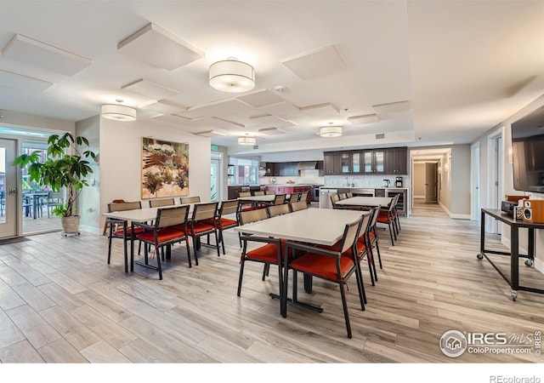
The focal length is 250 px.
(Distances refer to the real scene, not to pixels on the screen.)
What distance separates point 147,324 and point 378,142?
7.27m

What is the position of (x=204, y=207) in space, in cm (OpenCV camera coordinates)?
(-96, 22, 360)

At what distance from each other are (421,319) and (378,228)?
4.00 meters

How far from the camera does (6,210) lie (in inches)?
196

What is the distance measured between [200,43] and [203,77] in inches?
34.2

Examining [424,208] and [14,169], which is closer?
[14,169]

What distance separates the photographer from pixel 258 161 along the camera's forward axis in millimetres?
12938

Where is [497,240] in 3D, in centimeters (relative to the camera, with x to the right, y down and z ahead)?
(422, 91, 475)

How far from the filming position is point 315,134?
7633 millimetres

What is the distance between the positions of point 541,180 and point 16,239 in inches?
320

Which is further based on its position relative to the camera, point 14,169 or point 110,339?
point 14,169

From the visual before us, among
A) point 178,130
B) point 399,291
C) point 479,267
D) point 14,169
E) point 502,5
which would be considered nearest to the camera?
point 502,5

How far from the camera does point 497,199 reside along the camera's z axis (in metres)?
5.16

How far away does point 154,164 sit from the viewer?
241 inches

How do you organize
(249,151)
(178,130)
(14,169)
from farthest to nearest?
(249,151), (178,130), (14,169)

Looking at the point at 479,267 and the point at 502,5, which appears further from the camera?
the point at 479,267

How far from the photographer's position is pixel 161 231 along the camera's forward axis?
3348 mm

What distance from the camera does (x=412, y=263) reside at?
11.3ft

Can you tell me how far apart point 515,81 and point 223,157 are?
854 centimetres

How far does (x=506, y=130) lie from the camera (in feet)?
14.0

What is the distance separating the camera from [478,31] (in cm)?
182

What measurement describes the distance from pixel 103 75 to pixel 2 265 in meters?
2.86

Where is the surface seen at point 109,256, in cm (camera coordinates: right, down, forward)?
(-219, 87, 342)
